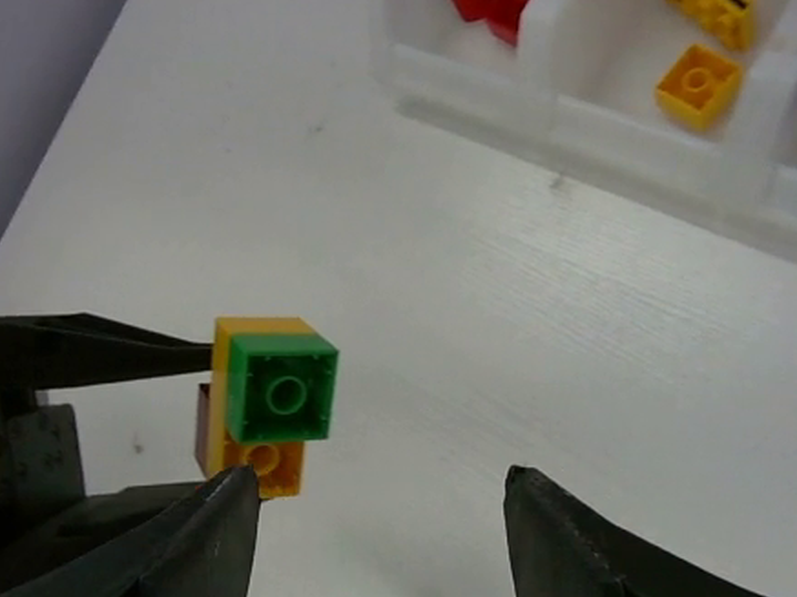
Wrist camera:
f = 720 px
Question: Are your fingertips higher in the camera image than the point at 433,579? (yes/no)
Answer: yes

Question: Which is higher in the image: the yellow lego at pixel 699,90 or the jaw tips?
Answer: the yellow lego at pixel 699,90

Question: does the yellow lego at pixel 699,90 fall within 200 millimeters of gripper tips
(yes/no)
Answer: no

